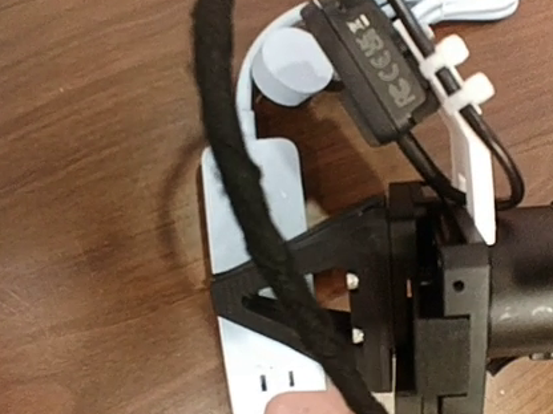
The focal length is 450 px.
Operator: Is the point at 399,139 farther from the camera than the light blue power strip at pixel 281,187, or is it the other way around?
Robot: The light blue power strip at pixel 281,187 is farther.
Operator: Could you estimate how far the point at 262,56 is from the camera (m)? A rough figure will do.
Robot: 0.20 m or so.
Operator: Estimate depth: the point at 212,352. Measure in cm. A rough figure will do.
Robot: Around 21 cm.
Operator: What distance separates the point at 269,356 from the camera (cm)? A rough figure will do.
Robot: Depth: 19 cm.
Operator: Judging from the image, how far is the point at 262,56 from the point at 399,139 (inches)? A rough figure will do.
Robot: About 3 in apart.
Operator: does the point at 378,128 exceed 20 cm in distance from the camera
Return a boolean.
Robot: False
